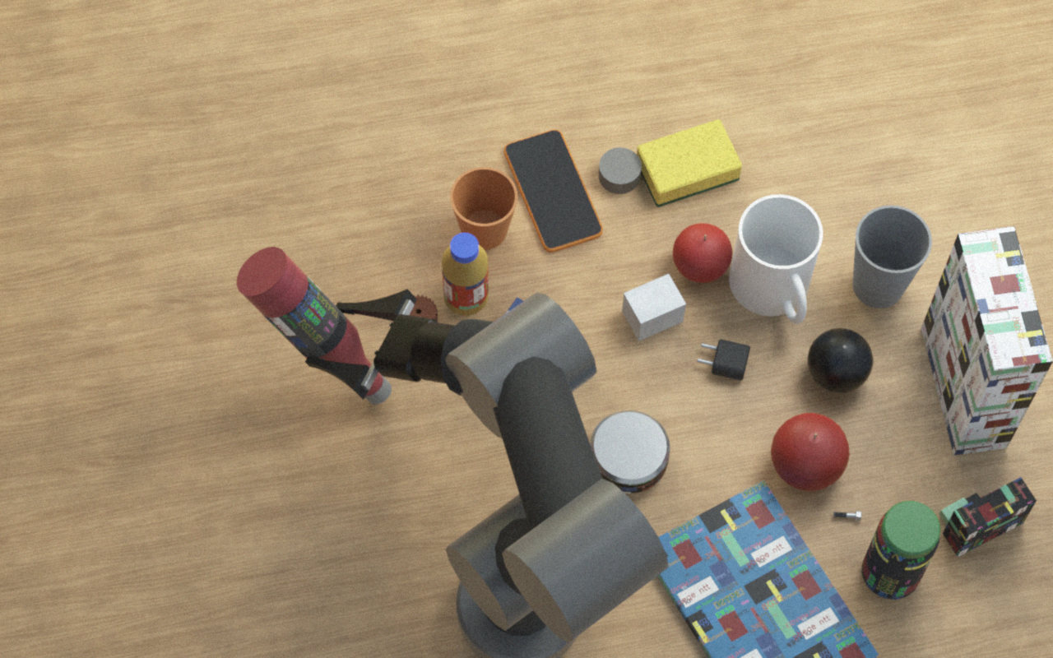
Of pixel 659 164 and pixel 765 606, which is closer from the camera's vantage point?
pixel 765 606

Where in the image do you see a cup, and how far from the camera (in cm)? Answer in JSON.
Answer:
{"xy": [484, 205], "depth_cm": 251.0}

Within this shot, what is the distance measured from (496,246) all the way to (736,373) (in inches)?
12.11

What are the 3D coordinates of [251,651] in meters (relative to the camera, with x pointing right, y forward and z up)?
(-0.283, 2.295, -0.332)

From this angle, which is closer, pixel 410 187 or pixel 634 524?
pixel 634 524

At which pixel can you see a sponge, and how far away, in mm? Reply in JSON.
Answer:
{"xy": [688, 163], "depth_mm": 2510}

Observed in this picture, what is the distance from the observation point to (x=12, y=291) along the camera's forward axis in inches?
97.29

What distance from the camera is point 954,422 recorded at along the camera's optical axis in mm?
2374

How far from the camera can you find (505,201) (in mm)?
2483

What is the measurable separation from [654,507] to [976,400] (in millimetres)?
355

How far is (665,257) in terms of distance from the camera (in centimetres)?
249.8

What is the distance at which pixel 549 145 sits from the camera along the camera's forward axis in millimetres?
2549

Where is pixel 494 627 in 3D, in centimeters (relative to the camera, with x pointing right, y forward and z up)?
(-3.3, 227.3, -30.4)

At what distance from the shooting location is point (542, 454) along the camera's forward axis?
2.020 metres

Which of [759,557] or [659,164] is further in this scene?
[659,164]

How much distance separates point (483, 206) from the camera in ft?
8.237

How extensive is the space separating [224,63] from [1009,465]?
3.293ft

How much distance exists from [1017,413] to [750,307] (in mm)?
320

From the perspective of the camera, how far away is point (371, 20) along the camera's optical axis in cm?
262.9
